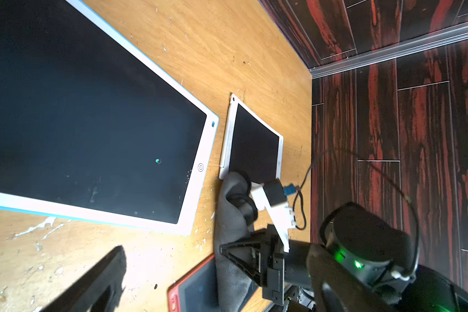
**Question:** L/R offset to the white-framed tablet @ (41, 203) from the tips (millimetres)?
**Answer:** Around 152 mm to the left.

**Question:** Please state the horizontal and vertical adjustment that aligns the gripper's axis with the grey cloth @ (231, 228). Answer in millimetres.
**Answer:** It's 31 mm to the right and 164 mm down.

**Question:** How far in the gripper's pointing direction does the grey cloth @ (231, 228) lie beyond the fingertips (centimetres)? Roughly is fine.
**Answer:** About 16 cm.

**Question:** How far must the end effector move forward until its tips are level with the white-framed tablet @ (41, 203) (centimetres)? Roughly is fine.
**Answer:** 6 cm from the fingertips.

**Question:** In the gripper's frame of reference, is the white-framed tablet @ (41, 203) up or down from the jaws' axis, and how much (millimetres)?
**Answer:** Go 26 mm down.

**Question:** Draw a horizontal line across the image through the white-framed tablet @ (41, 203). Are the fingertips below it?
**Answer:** Yes.

